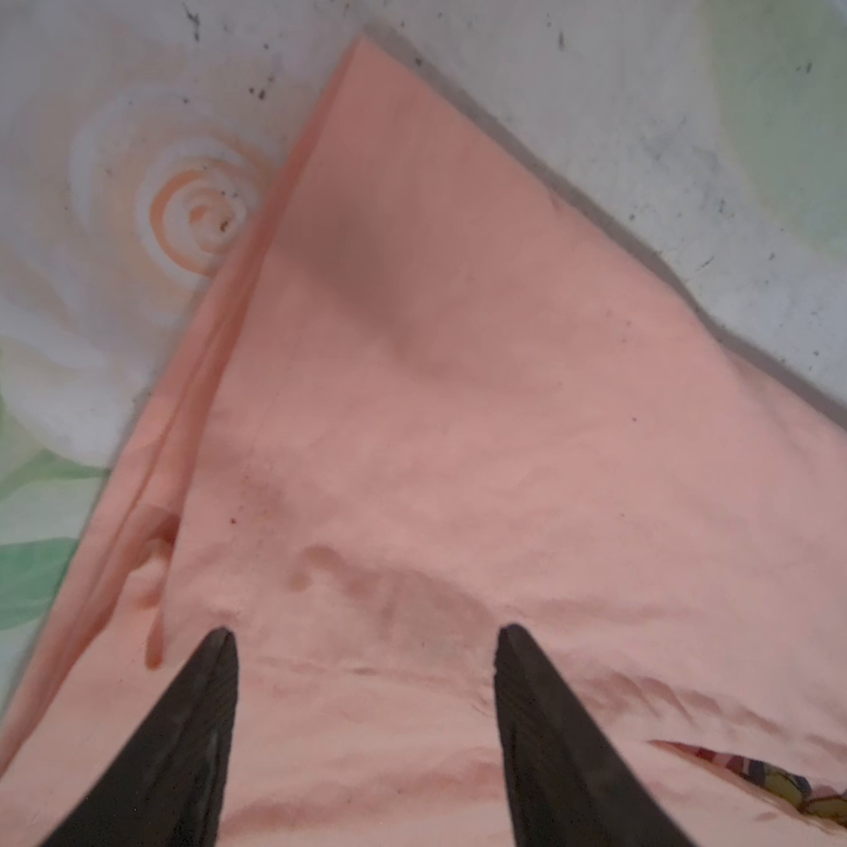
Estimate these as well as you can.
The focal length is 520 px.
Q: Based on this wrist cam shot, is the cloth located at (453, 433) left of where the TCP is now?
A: No
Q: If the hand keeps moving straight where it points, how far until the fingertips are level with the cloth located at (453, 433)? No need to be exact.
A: 0.07 m
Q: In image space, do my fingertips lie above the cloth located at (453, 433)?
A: No
